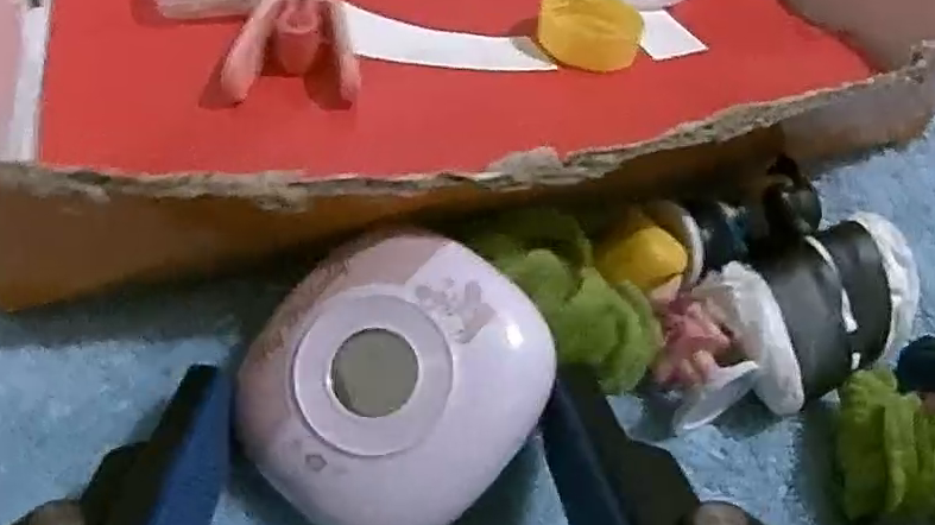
Q: Pulling the pink clip to centre it in the picture: is the trailing edge its right or left side?
A: Left
Q: Shifting the pink clip which way, left or right in the camera view, would widen the horizontal gap between it and the yellow cap located at <589, 29>?
A: Left
